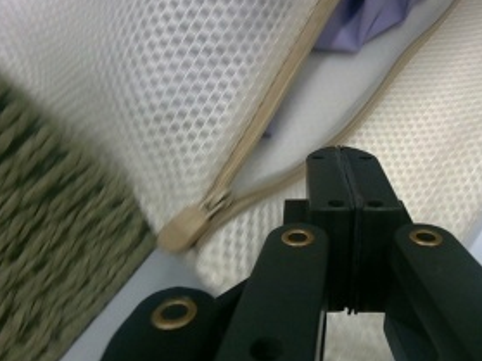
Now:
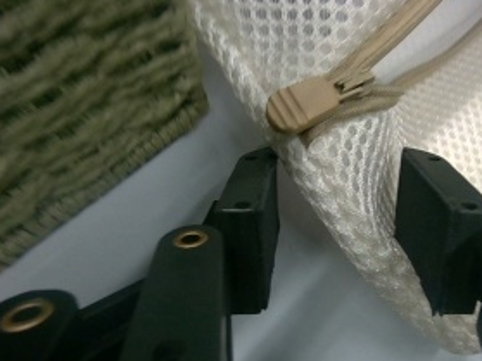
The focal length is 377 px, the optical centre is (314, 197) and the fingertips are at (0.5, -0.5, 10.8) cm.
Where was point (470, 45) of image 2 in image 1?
[373, 111]
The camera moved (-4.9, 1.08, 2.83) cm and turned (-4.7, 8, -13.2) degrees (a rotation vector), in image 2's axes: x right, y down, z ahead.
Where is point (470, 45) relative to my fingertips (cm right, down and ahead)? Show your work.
Same point in image 1: (373, 111)
Lens distortion: small
With the camera's turn undone = (373, 111) rotated by (4.7, -8, 13.2) degrees = (343, 90)
Parallax in x = 343 - 470 = -127 px
Pixels from centre = 343 - 314 = 29 px
Depth = (focal length · move right - pixels from centre · move ahead) / parallax = (377 · (-4.9) - 29 · 2.83) / (-127) = (-1847.3 - 82.07) / (-127) = -1929.37 / (-127) = 15.2 cm
Right of the camera = (x - centre x) · depth / focal length = (470 - 314) · 15.2 / 377 = 6.3 cm
Down from the camera = (y - centre y) · depth / focal length = (45 - 197) · 15.2 / 377 = -6.1 cm
Offset = (right, down, depth) - fingertips = (6.3, -6.1, 15.2) - (0.5, -0.5, 10.8) = (5.8, -5.6, 4.4) cm
Would the fingertips close on that exact spot? no
